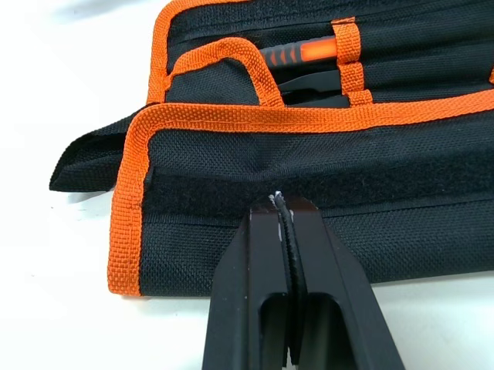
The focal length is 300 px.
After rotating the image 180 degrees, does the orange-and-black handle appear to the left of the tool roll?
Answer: no
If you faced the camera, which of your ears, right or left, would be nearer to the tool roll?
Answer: left
